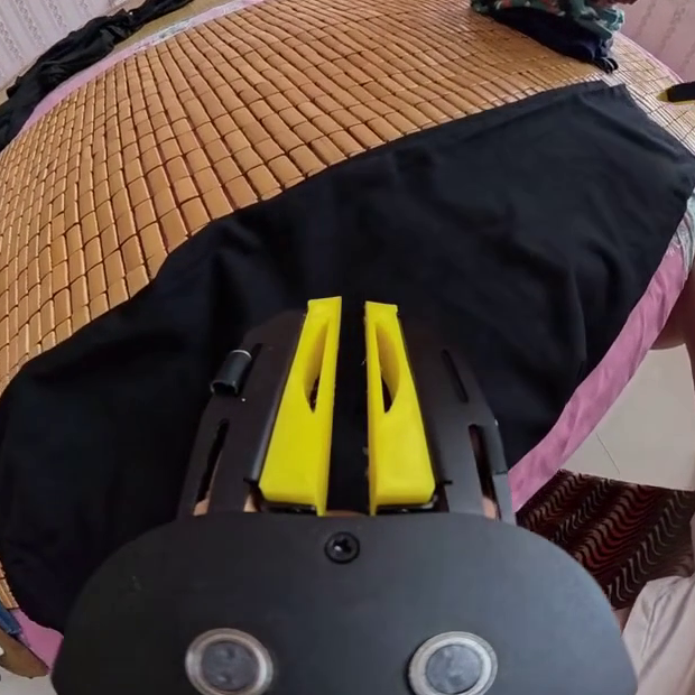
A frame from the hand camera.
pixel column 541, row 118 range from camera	0.276 meters
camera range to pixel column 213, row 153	0.296 meters
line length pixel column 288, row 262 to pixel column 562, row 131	0.370 meters
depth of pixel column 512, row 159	0.258 meters
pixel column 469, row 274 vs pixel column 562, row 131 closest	pixel column 469, row 274
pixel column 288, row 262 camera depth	0.234 meters
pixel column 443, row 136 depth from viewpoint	0.266 meters
